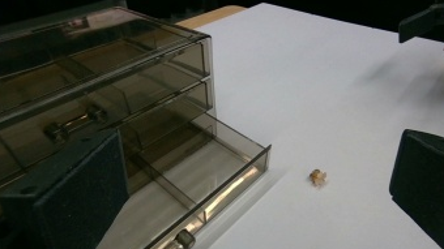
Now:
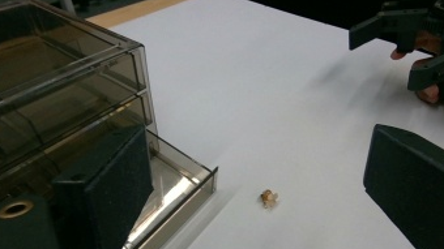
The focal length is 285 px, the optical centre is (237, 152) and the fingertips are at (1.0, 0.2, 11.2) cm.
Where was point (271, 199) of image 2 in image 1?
[320, 177]
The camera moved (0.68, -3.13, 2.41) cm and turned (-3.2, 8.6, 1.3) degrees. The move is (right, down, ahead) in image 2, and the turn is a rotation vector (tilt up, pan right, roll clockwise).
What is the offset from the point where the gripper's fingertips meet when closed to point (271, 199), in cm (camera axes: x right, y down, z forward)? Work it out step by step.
Match in image 1: (320, 177)
Lens distortion: small
Without the rotation = (320, 177) rotated by (3.2, -8.6, -1.3) degrees = (275, 159)
Disparity in y = 159 - 199 = -40 px
Pixels from centre = 159 - 152 = 7 px
Depth = (focal length × move down - pixels from centre × move ahead) / disparity = (285 × (-3.13) - 7 × 2.41) / (-40) = (-892.05 - 16.87) / (-40) = -908.92 / (-40) = 22.7 cm
Right of the camera = (x - centre x) × depth / focal length = (271 - 237) × 22.7 / 285 = 2.7 cm
Down from the camera = (y - centre y) × depth / focal length = (199 - 152) × 22.7 / 285 = 3.7 cm
Offset = (right, down, depth) - fingertips = (2.7, 3.7, 22.7) - (1.0, 0.2, 11.2) = (1.7, 3.5, 11.5) cm
Would the fingertips close on that exact spot? no
